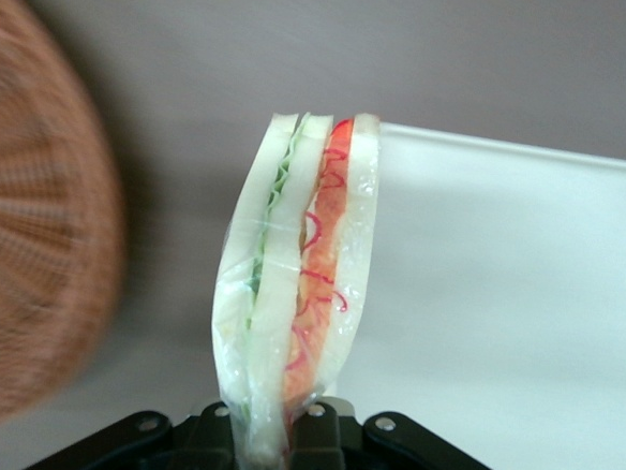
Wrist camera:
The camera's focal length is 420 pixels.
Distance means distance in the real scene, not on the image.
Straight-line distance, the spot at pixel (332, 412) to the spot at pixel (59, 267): 22.0cm.
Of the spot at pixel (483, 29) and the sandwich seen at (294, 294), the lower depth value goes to the sandwich seen at (294, 294).
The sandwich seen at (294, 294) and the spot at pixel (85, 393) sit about 25.9cm from each other.
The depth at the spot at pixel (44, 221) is 25.2cm.
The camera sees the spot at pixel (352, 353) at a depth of 28.6cm.
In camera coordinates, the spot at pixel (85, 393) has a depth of 29.9cm.
